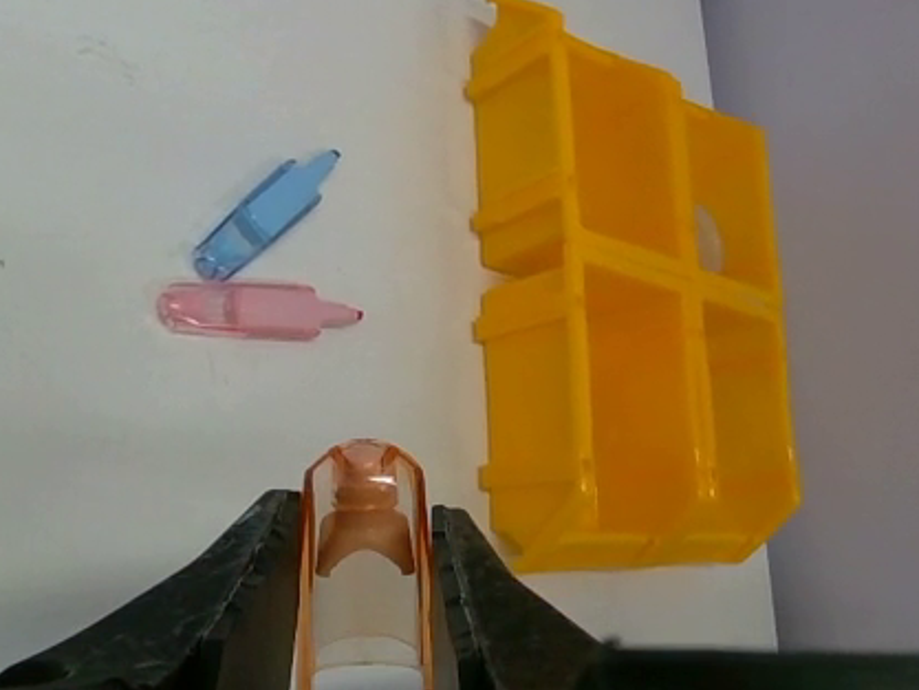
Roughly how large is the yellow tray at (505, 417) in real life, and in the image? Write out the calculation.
True size ≈ 33.4 cm
Edge pixels: (625, 58), (642, 567)
Size in pixels = √((642 − 625)² + (567 − 58)²) = 509 px
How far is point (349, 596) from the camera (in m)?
0.15
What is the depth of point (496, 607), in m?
0.10
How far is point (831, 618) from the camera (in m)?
0.72
